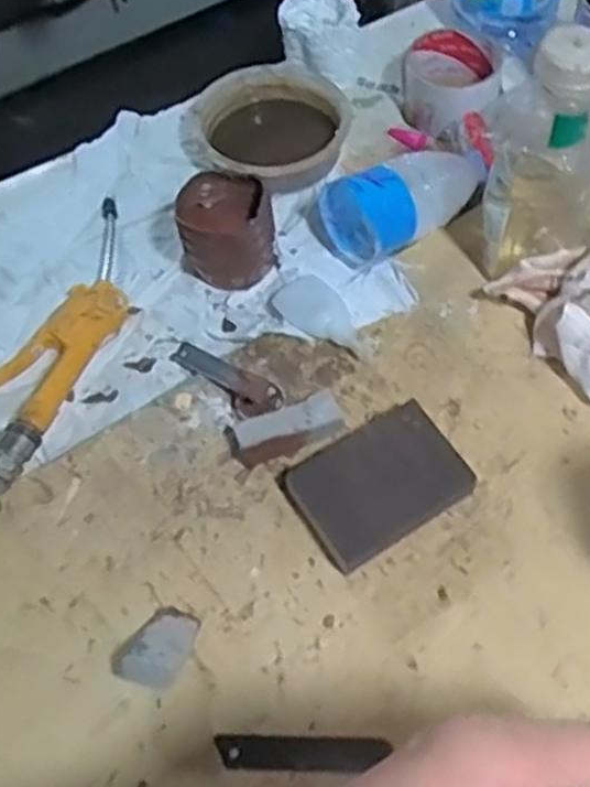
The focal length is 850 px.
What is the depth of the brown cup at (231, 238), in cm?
62.6
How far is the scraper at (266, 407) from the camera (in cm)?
57.5
